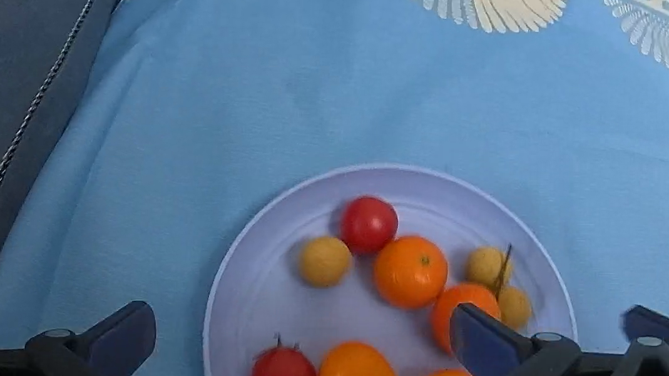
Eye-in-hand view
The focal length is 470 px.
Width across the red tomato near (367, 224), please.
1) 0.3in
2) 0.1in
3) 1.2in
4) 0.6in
3) 1.2in
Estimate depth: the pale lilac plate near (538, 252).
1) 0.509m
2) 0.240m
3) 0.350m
2) 0.240m
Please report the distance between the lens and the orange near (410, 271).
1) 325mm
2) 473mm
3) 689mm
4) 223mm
4) 223mm
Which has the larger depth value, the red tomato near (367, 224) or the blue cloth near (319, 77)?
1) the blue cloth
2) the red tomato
1) the blue cloth
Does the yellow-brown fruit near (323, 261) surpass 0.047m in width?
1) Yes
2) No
2) No
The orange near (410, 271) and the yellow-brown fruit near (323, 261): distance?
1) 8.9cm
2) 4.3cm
2) 4.3cm
